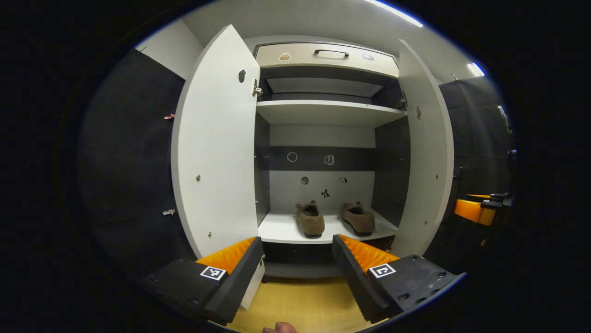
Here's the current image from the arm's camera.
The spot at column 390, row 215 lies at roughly 449 millimeters from the camera.
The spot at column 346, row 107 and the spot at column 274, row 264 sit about 685 millimeters from each other.
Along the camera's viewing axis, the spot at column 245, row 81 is 284 millimeters out.
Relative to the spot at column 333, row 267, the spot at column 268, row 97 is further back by 116 millimeters.
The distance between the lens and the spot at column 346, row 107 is 393 millimeters.
